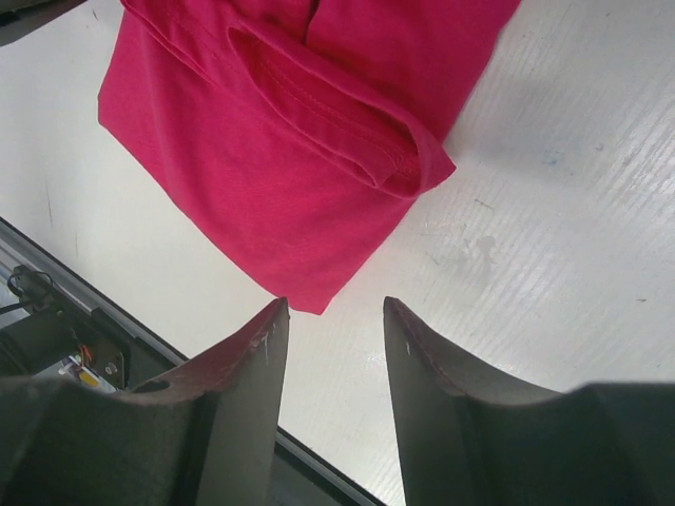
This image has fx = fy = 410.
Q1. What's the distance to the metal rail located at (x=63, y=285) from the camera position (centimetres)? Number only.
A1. 47.4

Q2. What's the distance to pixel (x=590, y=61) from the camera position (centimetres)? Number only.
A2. 16.6

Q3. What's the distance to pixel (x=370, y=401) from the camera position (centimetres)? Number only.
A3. 30.4

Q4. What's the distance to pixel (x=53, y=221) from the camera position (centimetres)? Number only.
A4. 43.2

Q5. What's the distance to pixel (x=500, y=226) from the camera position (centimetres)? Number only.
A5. 20.9

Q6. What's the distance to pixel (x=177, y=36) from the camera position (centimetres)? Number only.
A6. 24.0

